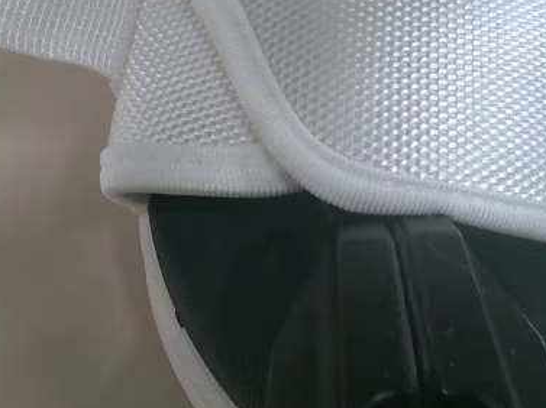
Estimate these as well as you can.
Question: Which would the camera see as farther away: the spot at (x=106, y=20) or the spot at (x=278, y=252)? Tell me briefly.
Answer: The spot at (x=106, y=20), it's more distant.

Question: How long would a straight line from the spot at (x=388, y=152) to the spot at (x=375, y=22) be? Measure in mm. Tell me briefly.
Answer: Straight line: 27 mm.

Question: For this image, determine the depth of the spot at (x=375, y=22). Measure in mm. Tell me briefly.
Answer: 100 mm, roughly.

